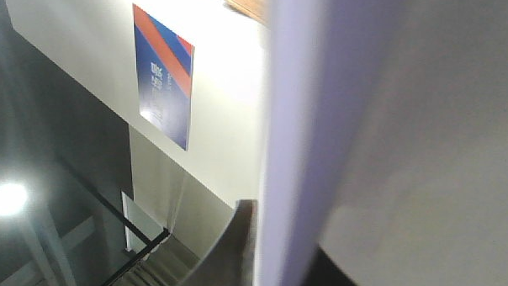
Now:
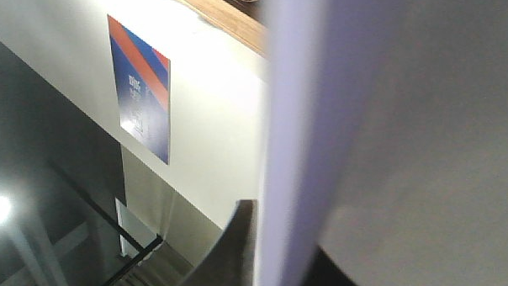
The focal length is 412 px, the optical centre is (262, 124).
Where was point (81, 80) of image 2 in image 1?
[101, 69]
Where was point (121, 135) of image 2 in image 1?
[139, 123]
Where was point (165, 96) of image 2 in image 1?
[187, 82]
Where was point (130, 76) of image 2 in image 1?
[153, 64]
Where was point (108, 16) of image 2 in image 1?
[134, 5]
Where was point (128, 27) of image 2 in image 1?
[153, 15]
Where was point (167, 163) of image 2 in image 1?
[186, 149]
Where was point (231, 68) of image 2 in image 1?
[256, 52]
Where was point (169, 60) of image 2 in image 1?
[193, 47]
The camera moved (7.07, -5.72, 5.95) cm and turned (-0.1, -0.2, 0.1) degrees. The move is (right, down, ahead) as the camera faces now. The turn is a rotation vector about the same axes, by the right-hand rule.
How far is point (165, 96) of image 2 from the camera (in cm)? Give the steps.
In image 1: (187, 82)
Lens distortion: small
Corrected for the turn = (187, 82) rotated by (0.1, 0.2, -0.1) degrees = (188, 81)
Disparity in x = 188 − 165 = 23 px
Pixels from centre = 188 − 262 = -74 px
Depth = (focal length × move right − pixels from centre × move ahead) ÷ disparity = (412 × 7.07 − (-74) × 5.95) ÷ 23 = (2912.84 − (-440.3)) ÷ 23 = 3353.14 ÷ 23 = 145.8 cm
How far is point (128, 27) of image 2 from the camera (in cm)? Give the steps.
In image 1: (153, 15)
Lens distortion: small
Corrected for the turn = (153, 15) rotated by (0.1, 0.2, -0.1) degrees = (154, 15)
Disparity in x = 154 − 128 = 26 px
Pixels from centre = 154 − 262 = -108 px
Depth = (focal length × move right − pixels from centre × move ahead) ÷ disparity = (412 × 7.07 − (-108) × 5.95) ÷ 26 = (2912.84 − (-642.6)) ÷ 26 = 3555.44 ÷ 26 = 136.7 cm
